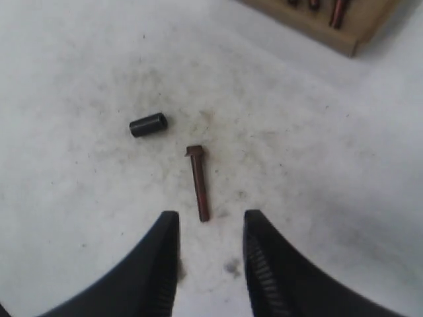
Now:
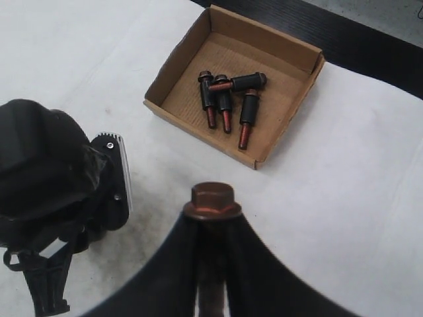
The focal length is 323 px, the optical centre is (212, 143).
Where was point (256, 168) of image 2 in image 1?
[354, 53]
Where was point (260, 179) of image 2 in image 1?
[357, 70]
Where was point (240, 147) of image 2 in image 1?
[333, 26]
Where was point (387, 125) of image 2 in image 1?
out of view
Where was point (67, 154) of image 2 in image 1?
moved
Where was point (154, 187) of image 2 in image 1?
[219, 83]
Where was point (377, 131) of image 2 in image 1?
out of view
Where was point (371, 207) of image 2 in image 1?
out of view
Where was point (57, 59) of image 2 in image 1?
out of view
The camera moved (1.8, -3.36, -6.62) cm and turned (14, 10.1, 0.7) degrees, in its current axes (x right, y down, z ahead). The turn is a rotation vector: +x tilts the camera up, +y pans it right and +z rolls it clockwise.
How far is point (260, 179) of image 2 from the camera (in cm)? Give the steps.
Same point in image 1: (357, 70)
Lens distortion: small
Corrected for the turn = (357, 70) rotated by (-14, -10.1, -0.7) degrees = (290, 151)
Disparity in x = 290 − 260 = 30 px
Pixels from centre = 290 − 212 = 78 px
Depth = (focal length × move right − pixels from centre × move ahead) / disparity = (323 × 1.8 − 78 × (-6.62)) / 30 = (581.4 − (-516.36)) / 30 = 1097.76 / 30 = 36.6 cm
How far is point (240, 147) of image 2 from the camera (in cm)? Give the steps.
Same point in image 1: (333, 26)
Lens distortion: small
Corrected for the turn = (333, 26) rotated by (-14, -10.1, -0.7) degrees = (266, 112)
Disparity in y = 112 − 147 = -35 px
Pixels from centre = 112 − 143 = -31 px
Depth = (focal length × move down − pixels from centre × move ahead) / disparity = (323 × (-3.36) − (-31) × (-6.62)) / (-35) = (-1085.28 − 205.22) / (-35) = -1290.5 / (-35) = 36.9 cm
